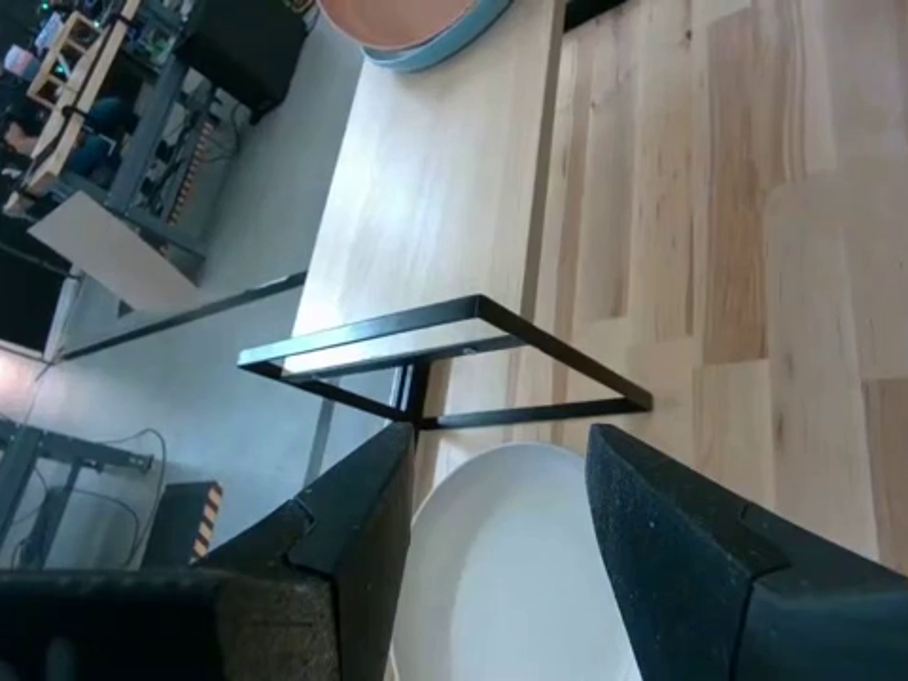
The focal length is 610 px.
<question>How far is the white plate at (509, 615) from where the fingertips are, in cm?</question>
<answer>33.1 centimetres</answer>
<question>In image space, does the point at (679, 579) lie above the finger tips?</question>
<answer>no</answer>
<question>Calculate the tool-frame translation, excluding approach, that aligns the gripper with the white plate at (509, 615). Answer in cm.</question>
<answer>right by 2.7 centimetres; down by 24.7 centimetres</answer>
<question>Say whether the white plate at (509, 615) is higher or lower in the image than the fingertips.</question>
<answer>lower</answer>
